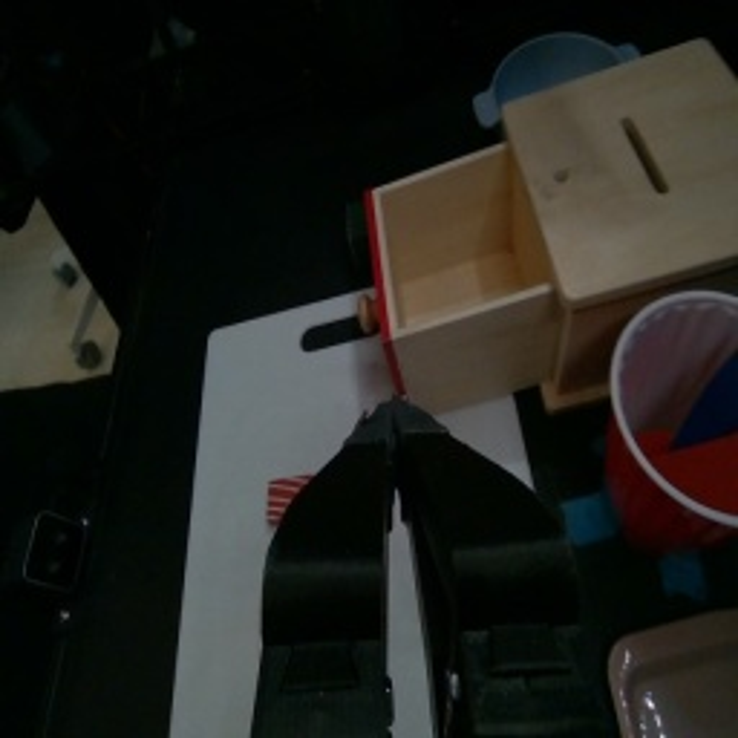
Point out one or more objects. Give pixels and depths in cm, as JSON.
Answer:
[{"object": "white sheet", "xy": [275, 462], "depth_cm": 39.2}, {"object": "box", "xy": [621, 174], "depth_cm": 30.0}, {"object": "drawer", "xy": [462, 278], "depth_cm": 42.5}]

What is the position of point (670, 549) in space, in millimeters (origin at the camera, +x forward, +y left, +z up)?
(273, -182, -83)

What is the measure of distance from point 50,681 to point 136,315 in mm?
284

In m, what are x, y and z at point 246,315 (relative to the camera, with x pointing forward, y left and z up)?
(0.477, 0.132, 0.040)

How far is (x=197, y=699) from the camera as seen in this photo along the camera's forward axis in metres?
0.32

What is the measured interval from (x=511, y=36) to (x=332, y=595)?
637mm

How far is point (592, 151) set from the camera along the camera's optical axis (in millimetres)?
315

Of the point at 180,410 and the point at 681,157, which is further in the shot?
the point at 180,410

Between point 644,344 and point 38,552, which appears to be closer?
point 644,344

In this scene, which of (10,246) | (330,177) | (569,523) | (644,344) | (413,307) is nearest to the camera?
(644,344)

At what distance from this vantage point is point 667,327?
0.26 m

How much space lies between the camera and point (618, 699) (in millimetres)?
270

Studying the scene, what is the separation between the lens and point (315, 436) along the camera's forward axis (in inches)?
15.50

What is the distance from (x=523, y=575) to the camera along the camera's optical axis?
7.1cm

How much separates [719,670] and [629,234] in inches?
8.04

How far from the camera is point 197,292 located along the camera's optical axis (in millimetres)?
511

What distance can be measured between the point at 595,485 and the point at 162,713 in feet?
1.11

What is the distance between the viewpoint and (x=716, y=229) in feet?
0.87
